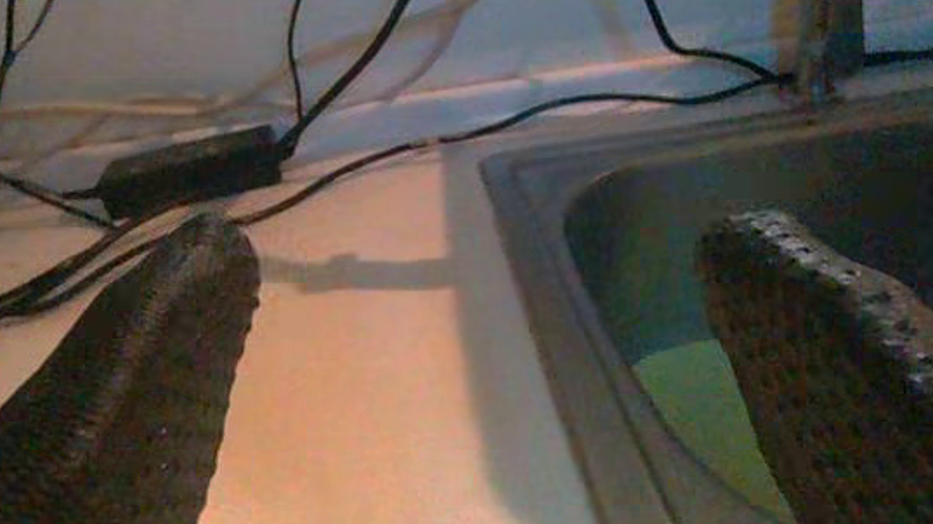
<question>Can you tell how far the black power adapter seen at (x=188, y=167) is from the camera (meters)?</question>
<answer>About 0.509 m.</answer>
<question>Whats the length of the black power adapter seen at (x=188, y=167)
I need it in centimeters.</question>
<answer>Roughly 14.5 cm.</answer>
